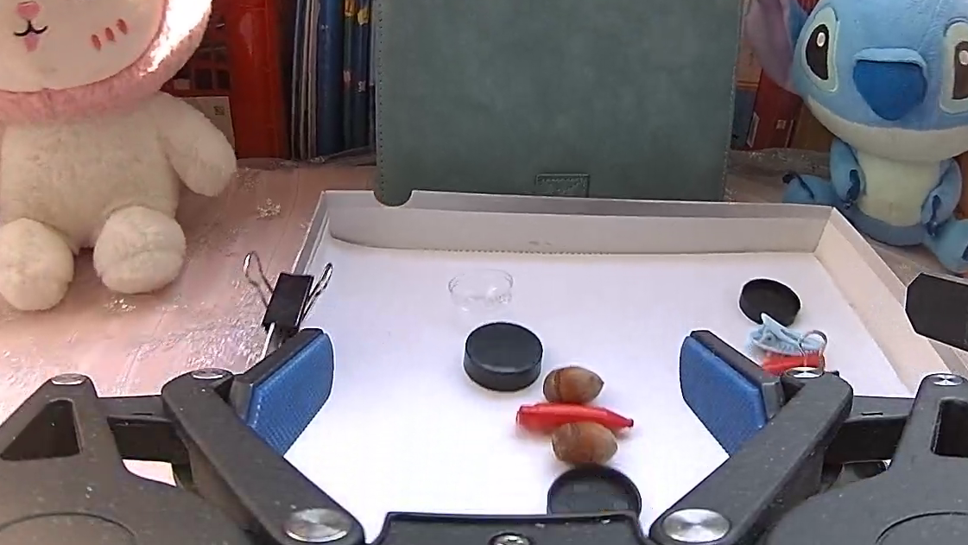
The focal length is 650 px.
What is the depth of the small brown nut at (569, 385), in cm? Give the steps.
Actual size ≈ 2.4 cm
Edges: (543, 385), (603, 385)
Size in the image = 603 - 543 = 60 px
Distance = focal length · actual size / size in the image = 650 · 2.4 / 60 = 26.0 cm
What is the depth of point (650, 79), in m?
0.37
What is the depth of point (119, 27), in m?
0.24
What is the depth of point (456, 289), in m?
0.32
